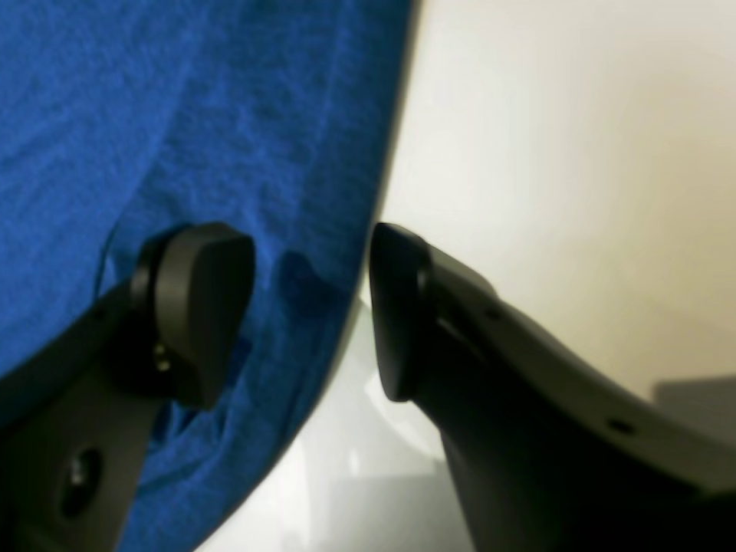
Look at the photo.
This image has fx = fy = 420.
How much distance separates the camera from point <484, 87>? Use cm. Digits only.
10.7

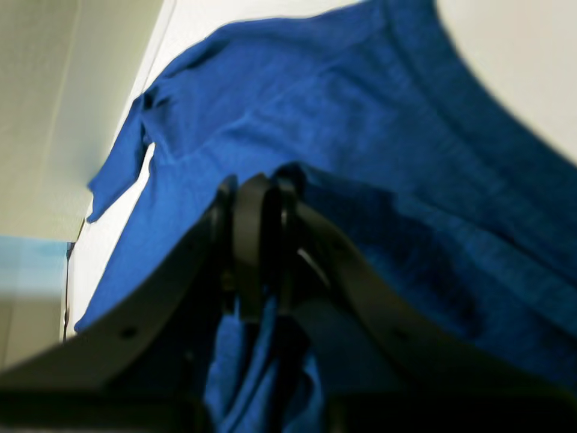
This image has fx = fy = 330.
How much distance separates the camera from point <484, 67>? Use cm. Digits only.
12.4

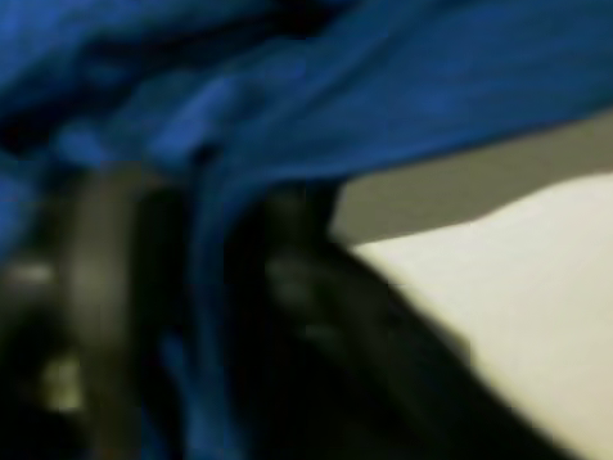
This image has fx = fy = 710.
How much distance separates the camera from point <108, 275>? Use cm. Digits only.
8.3

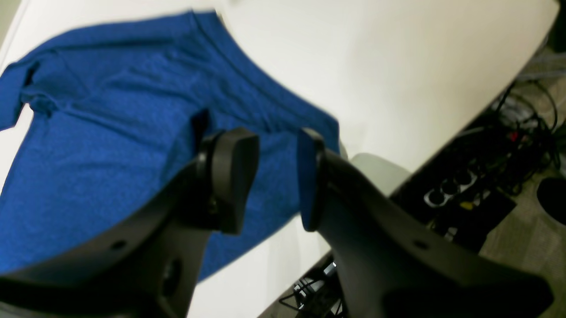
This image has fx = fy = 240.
How much distance separates the camera from point <197, 235>? Use cm. Digits only.
8.6

